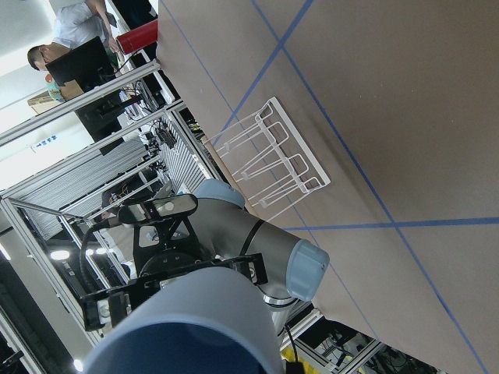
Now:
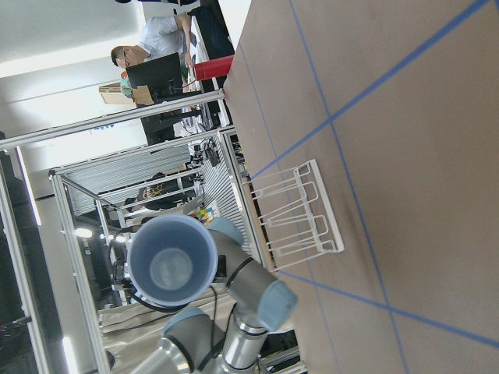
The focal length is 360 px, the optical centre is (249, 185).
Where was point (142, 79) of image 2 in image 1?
[67, 74]
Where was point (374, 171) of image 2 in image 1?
[344, 82]
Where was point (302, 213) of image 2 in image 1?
[275, 158]
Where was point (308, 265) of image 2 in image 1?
[295, 212]
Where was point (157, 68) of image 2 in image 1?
[80, 57]
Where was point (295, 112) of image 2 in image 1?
[240, 51]
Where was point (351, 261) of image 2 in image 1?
[341, 191]
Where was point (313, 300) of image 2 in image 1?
hidden
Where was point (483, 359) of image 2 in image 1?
out of view
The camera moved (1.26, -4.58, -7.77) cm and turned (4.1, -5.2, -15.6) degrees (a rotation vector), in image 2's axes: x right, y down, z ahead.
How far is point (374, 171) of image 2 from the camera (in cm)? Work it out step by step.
Match in image 1: (344, 82)
Lens distortion: small
Without the rotation = (344, 82) rotated by (-4.1, 5.2, 15.6) degrees = (399, 140)
Parallax in y = 140 - 171 = -31 px
Pixels from centre = 140 - 185 = -45 px
Depth = (focal length · move down - pixels from centre · move ahead) / parallax = (360 · (-4.58) - (-45) · (-7.77)) / (-31) = (-1648.8 - 349.65) / (-31) = -1998.45 / (-31) = 64.5 cm
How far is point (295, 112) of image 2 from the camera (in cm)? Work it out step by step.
Match in image 1: (240, 51)
Lens distortion: small
Without the rotation = (240, 51) rotated by (-4.1, 5.2, 15.6) degrees = (304, 85)
Parallax in y = 85 - 112 = -27 px
Pixels from centre = 85 - 185 = -100 px
Depth = (focal length · move down - pixels from centre · move ahead) / parallax = (360 · (-4.58) - (-100) · (-7.77)) / (-27) = (-1648.8 - 777) / (-27) = -2425.8 / (-27) = 89.8 cm
